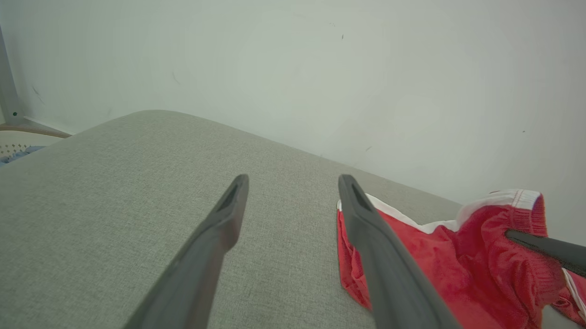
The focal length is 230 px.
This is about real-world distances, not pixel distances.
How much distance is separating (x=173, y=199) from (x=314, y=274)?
16.8 centimetres

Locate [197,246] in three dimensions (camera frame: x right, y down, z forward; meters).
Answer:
(-0.029, 0.024, 0.067)

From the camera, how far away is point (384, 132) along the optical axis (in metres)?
0.603

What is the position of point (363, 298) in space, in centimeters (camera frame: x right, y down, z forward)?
(6.3, 12.0, 20.4)

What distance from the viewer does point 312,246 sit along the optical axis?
0.246 meters

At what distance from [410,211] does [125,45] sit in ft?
2.407

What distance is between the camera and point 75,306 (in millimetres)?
146

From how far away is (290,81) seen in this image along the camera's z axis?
557mm

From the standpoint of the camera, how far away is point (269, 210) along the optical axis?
27.2 centimetres

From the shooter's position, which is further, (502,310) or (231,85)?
(231,85)

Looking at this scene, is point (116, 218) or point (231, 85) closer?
point (116, 218)

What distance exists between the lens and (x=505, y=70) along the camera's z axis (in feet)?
1.693

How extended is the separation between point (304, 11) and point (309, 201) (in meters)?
0.430

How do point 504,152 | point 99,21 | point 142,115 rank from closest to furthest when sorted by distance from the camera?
point 142,115, point 99,21, point 504,152

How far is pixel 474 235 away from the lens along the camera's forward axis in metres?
0.261

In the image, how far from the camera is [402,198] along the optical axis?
1.326ft

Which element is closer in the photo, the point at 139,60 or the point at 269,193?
the point at 269,193

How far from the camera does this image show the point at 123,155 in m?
0.289

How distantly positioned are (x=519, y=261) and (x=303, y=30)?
1.752 feet

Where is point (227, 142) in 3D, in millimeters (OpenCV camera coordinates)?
(-114, -38, 390)

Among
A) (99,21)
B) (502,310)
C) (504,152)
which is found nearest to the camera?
(502,310)

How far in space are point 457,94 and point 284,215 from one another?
1.818 ft

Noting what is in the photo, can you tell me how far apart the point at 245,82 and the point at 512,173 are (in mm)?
789
